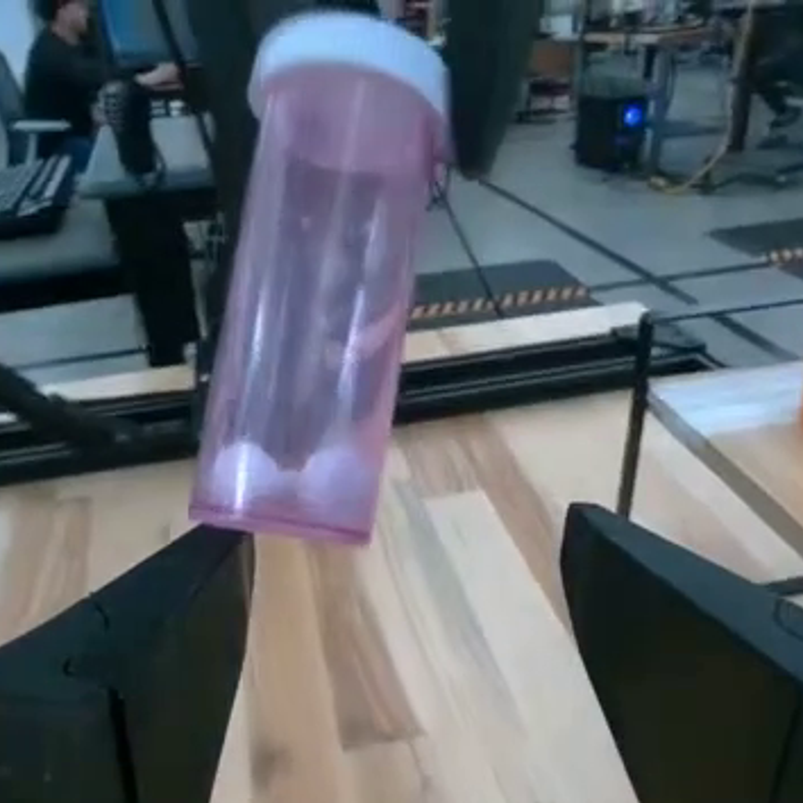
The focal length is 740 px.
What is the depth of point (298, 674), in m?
0.39
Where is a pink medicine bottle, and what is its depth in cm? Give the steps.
Location: (314, 298)
Opposite edges: (235, 263), (414, 288)
Size in pixels = √((414 − 235)² + (288 − 263)²) = 181 px
Real size ≈ 2.2 cm
Distance from the camera = focal length × real size / size in pixels = 740 × 2.2 / 181 = 9.0 cm
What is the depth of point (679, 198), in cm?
407.2
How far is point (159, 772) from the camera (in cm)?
6.7
